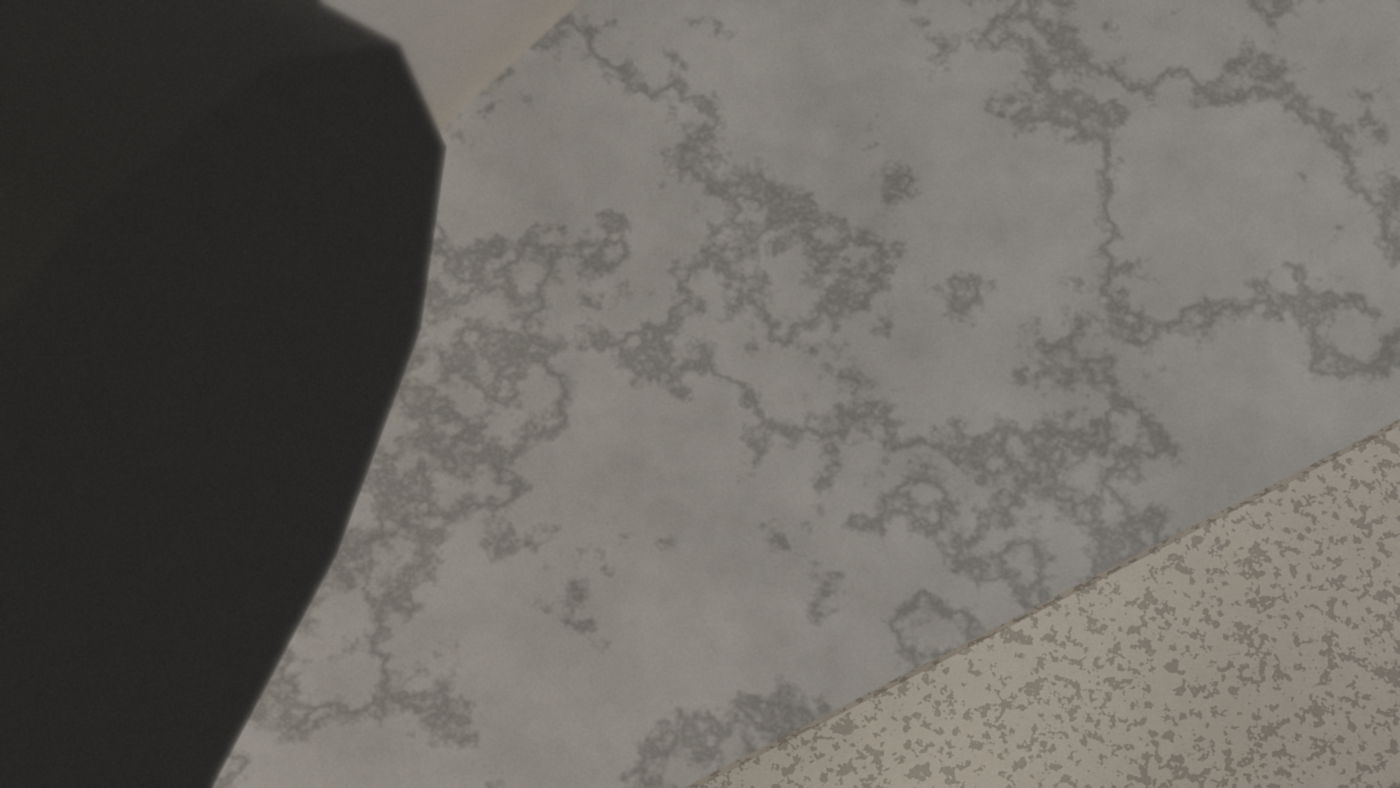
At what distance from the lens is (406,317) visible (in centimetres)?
27.5

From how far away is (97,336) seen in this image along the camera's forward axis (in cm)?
22.2

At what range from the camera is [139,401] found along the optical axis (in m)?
0.234

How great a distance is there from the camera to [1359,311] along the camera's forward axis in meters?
1.678

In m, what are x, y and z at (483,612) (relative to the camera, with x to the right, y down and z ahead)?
(-0.088, 0.089, 1.601)

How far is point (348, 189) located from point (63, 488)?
0.031m

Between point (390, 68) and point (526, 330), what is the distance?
141.6 cm

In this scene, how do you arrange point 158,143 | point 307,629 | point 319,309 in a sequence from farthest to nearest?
point 307,629, point 319,309, point 158,143

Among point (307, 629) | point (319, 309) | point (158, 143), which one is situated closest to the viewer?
point (158, 143)

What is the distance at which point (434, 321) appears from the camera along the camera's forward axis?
166.0 centimetres

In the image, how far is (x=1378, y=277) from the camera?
1686 mm

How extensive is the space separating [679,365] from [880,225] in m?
0.110

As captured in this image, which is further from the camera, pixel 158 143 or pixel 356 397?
pixel 356 397

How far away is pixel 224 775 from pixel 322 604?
0.083 metres

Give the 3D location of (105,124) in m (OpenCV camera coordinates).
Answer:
(-0.033, -0.015, 0.218)

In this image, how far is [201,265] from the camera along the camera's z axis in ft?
0.761

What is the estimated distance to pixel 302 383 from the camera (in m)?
0.261

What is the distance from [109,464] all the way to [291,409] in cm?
2.8

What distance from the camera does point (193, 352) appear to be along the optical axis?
23.8cm

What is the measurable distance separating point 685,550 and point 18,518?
1393 mm

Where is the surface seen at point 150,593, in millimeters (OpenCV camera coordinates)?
(-35, 13, 253)

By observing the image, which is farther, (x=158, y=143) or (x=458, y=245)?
(x=458, y=245)
